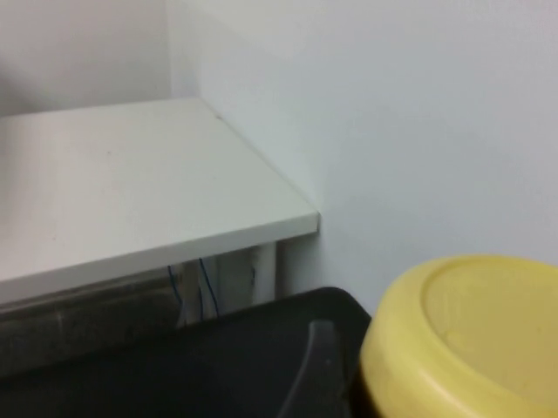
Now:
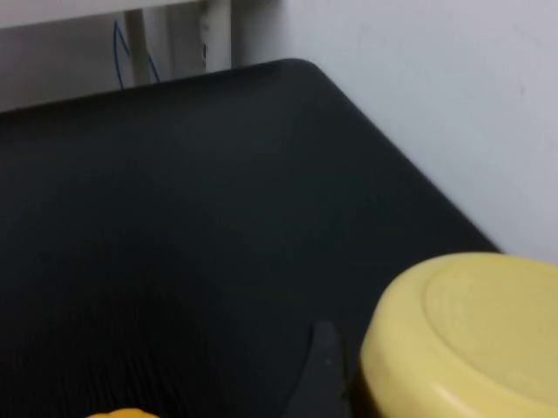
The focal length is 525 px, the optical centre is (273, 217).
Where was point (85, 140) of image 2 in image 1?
[174, 386]
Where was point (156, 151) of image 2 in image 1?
[230, 395]
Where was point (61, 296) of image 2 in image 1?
out of view
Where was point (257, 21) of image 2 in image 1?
[301, 254]
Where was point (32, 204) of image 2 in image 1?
out of view
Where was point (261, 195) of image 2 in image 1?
out of view
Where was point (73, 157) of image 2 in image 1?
[166, 403]
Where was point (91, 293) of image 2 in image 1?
out of view
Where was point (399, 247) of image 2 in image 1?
out of view
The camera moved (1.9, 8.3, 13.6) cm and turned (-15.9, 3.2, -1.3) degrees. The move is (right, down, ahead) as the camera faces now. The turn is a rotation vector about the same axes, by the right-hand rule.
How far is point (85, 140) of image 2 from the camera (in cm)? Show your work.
Same point in image 1: (174, 386)
Lens distortion: small
Corrected for the turn = (174, 386) rotated by (15.9, -3.2, 1.3) degrees = (147, 233)
Shift in y = 233 − 140 = 93 px
Pixels from centre = 233 − 217 = 16 px
Depth = (focal length × move down − pixels from centre × move ahead) / shift = (525 × 8.3 − 16 × 13.6) / 93 = (4357.5 − 217.6) / 93 = 4139.9 / 93 = 44.5 cm
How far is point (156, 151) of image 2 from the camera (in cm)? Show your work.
Same point in image 1: (230, 395)
Lens distortion: small
Corrected for the turn = (230, 395) rotated by (15.9, -3.2, 1.3) degrees = (201, 242)
Shift in y = 242 − 151 = 91 px
Pixels from centre = 242 − 217 = 25 px
Depth = (focal length × move down − pixels from centre × move ahead) / shift = (525 × 8.3 − 25 × 13.6) / 91 = (4357.5 − 340) / 91 = 4017.5 / 91 = 44.1 cm
